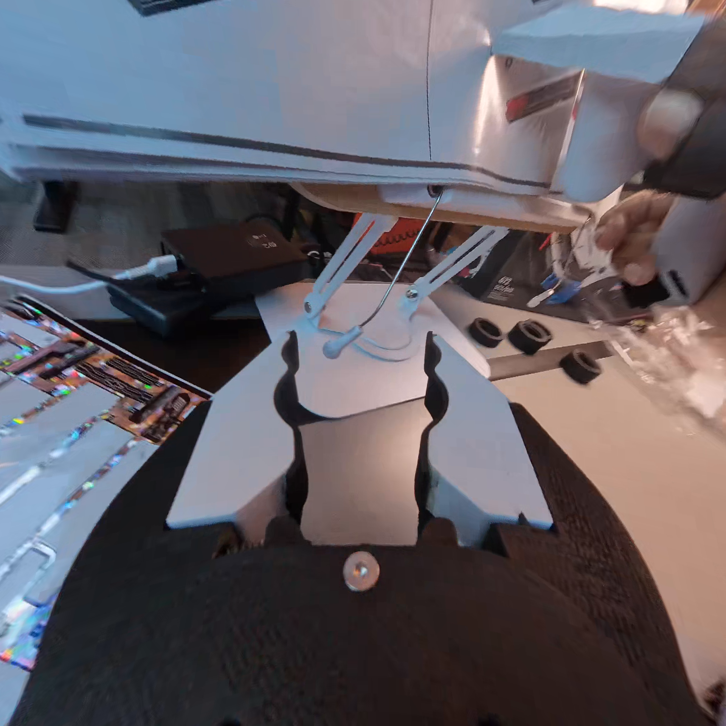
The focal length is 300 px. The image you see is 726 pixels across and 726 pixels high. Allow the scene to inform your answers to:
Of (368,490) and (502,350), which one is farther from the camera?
(502,350)

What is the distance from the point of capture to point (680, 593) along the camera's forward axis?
226mm

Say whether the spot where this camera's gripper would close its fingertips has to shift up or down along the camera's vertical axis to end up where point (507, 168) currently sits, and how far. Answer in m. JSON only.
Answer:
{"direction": "up", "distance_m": 0.080}

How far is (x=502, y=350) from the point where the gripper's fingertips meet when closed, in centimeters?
29.1

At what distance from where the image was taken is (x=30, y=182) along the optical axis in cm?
135.0

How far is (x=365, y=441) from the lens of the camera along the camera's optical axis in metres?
0.227

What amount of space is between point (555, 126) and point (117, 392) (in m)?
0.287

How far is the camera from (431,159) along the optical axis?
12.3 centimetres

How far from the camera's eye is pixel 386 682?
39 mm

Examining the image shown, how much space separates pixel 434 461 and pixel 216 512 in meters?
0.049

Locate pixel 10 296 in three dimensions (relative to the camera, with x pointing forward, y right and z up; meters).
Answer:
(0.205, -0.237, 0.045)

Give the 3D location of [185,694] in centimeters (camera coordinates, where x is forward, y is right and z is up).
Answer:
(3.8, -2.2, -4.2)

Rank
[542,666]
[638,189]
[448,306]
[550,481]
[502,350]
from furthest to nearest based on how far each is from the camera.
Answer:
[448,306] > [502,350] > [638,189] > [550,481] > [542,666]

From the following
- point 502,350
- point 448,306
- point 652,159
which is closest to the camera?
point 652,159

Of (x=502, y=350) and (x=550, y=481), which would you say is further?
(x=502, y=350)

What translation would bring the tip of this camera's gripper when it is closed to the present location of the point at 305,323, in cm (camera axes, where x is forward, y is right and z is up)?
(13.5, -5.4, 2.3)

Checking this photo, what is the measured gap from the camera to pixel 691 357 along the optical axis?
0.443 metres

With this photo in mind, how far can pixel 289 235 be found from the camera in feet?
4.907

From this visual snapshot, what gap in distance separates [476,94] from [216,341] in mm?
223

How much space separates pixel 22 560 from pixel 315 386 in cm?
16.8

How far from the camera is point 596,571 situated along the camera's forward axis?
0.054 m

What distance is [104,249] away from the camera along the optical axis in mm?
1224

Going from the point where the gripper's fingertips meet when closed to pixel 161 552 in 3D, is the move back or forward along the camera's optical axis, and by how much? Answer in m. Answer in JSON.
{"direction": "back", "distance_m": 0.097}

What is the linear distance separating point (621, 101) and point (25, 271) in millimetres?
369

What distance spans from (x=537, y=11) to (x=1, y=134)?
0.622ft

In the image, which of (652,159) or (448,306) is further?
(448,306)

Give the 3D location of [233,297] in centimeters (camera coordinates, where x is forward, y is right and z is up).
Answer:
(25.3, -10.7, 5.4)
